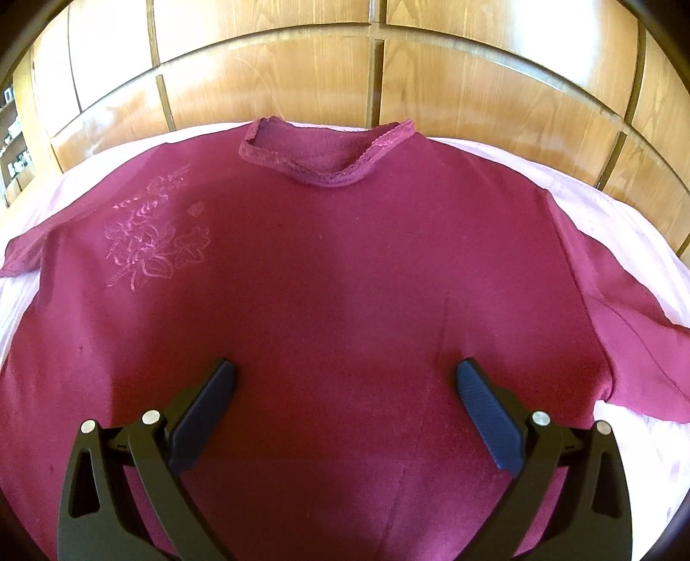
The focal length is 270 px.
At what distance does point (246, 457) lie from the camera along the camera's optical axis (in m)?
0.091

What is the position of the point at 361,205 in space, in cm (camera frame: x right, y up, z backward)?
(1.2, 5.6, -17.3)

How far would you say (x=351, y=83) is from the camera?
311 millimetres

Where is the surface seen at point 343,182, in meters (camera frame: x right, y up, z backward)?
(0.000, 0.077, -0.183)

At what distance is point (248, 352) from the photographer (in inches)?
4.73

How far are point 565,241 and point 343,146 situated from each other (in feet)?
0.707

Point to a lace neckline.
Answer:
(319, 160)

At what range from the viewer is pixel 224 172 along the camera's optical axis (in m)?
0.208

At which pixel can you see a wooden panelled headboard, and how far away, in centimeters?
[345, 73], 29.8 centimeters

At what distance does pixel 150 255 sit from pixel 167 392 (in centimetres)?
10.7

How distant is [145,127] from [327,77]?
1.472 ft

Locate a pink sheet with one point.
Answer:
(625,225)

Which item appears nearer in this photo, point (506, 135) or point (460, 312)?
point (460, 312)

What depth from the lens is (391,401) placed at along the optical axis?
0.349 ft

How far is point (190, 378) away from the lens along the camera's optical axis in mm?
112

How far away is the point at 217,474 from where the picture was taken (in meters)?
0.085

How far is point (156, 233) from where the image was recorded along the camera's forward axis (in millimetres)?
173

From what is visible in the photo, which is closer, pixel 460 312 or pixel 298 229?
pixel 460 312

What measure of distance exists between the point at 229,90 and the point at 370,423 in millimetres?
516
